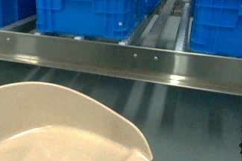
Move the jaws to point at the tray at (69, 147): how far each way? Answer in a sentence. 32 millimeters left and 170 millimeters down should do it.
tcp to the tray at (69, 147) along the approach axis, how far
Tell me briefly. About 156 millimeters along the axis.
